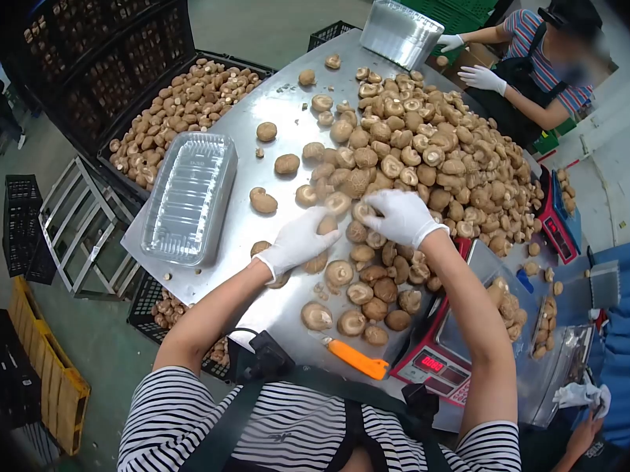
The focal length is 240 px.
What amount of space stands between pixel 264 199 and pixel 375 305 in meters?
0.27

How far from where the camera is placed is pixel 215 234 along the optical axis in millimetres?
387

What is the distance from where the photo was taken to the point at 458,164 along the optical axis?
402 millimetres

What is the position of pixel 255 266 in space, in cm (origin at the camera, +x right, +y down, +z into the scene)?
(-8.8, 4.5, 34.8)

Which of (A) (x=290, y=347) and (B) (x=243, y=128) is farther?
(B) (x=243, y=128)

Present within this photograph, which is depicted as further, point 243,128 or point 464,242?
point 243,128

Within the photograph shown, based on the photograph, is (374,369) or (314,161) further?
(314,161)

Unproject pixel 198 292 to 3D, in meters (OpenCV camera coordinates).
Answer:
(-0.215, 0.103, 0.400)

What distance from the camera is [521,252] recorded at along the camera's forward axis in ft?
1.78

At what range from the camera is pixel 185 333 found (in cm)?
27.4

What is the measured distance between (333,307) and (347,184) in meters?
0.23

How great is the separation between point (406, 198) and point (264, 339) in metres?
0.30

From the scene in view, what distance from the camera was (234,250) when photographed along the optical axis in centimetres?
43.1

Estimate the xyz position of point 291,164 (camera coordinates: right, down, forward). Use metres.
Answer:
(-0.047, -0.140, 0.454)

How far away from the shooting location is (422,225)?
30.7 centimetres

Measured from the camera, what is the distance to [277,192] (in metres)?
0.47

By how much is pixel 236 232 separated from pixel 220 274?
85 millimetres

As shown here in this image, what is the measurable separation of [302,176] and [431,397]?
46.1cm

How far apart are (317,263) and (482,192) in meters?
0.40

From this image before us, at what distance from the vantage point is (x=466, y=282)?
26.8 cm

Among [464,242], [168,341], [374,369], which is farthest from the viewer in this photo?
[464,242]

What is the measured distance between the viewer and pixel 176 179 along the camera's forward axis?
1.254 feet

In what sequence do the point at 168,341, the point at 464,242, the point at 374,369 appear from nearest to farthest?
the point at 168,341, the point at 374,369, the point at 464,242
